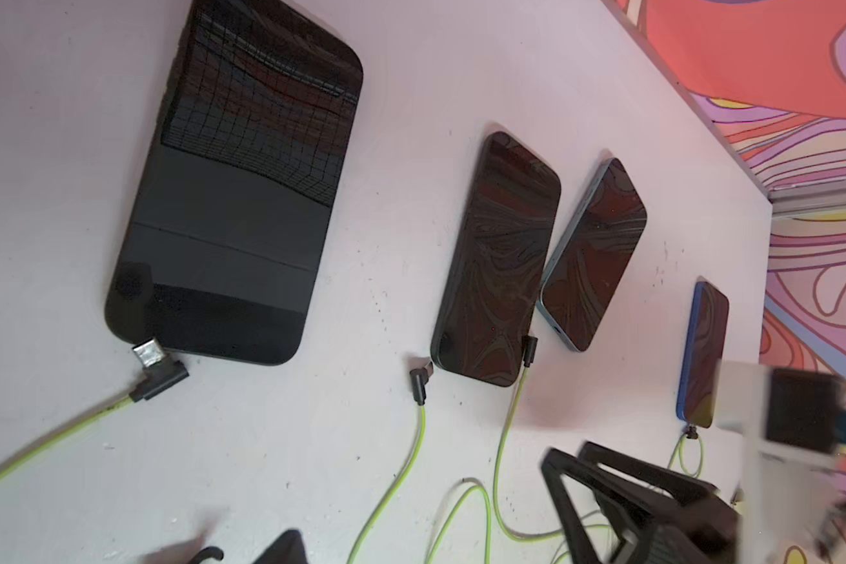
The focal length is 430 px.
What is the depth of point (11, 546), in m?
0.148
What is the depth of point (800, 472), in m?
0.187
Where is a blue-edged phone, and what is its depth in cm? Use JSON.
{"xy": [708, 316], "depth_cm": 49.0}
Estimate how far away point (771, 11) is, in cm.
39.0
